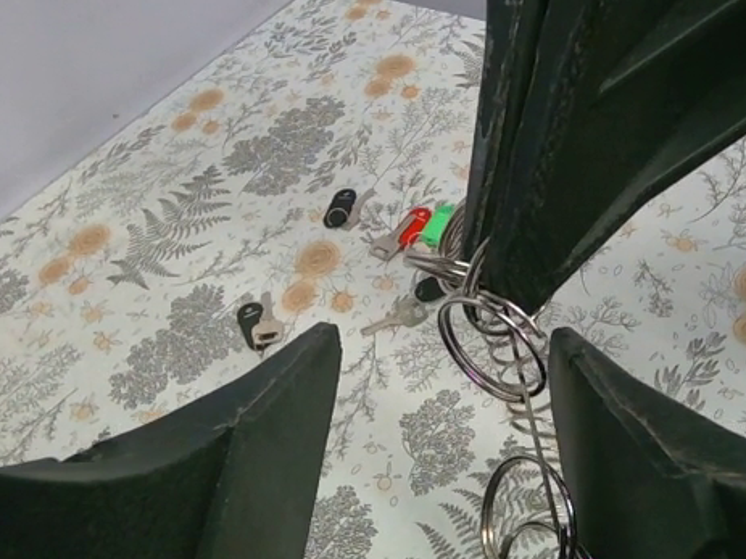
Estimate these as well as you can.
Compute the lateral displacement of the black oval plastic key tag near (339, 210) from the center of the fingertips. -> Centering the tool tip on the black oval plastic key tag near (339, 210) calls for a sideways translation of 3.8 in left.
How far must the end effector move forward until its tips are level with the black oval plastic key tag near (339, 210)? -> The approach-axis offset between the TCP and the black oval plastic key tag near (339, 210) is 12.5 in.
